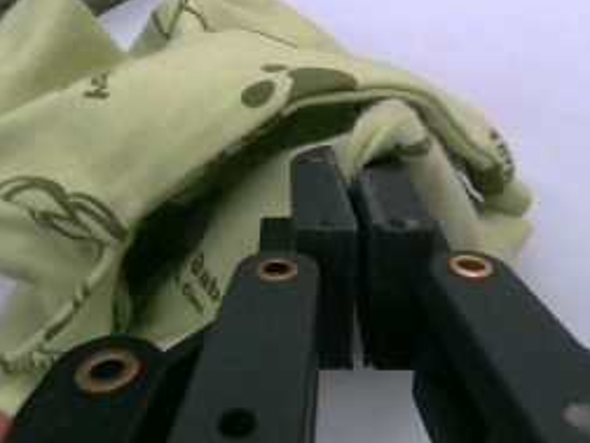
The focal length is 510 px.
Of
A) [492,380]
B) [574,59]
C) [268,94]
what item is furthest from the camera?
[574,59]

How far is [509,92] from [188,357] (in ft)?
0.820

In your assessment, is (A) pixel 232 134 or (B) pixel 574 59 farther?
(B) pixel 574 59

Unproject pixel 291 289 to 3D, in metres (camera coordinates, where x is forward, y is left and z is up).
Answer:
(0.071, 0.000, -0.009)

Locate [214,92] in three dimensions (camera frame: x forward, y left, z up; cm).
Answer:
(12.1, 1.9, 3.1)

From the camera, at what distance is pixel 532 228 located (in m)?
0.193

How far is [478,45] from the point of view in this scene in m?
0.299

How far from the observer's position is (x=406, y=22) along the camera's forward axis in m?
0.327

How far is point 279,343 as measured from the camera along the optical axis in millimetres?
61

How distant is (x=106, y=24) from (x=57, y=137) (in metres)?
0.285

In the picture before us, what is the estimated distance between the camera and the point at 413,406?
0.166 meters

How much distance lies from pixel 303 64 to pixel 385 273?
0.061 m

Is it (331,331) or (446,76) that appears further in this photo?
(446,76)

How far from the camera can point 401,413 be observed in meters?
0.165

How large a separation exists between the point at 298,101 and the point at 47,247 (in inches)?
3.09

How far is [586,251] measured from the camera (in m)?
0.194

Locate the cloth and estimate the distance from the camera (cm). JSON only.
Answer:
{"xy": [162, 144], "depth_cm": 12.1}

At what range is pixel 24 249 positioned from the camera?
0.137 meters
